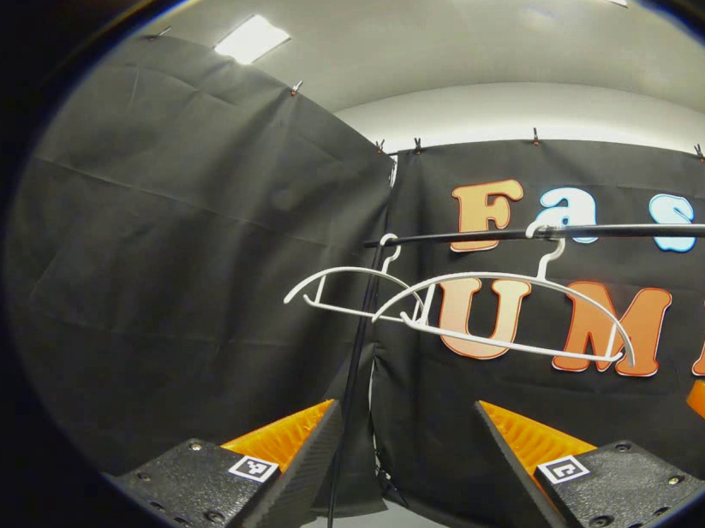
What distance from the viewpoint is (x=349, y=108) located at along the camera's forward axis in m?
2.304

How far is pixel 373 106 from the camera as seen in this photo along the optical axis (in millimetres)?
2146

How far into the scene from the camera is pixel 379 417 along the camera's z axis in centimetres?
83.2

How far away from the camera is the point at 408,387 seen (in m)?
0.804

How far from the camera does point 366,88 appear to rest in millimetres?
1994

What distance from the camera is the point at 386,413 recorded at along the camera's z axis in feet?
2.694

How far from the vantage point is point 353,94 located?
6.874ft

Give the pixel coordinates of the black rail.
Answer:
(636, 232)
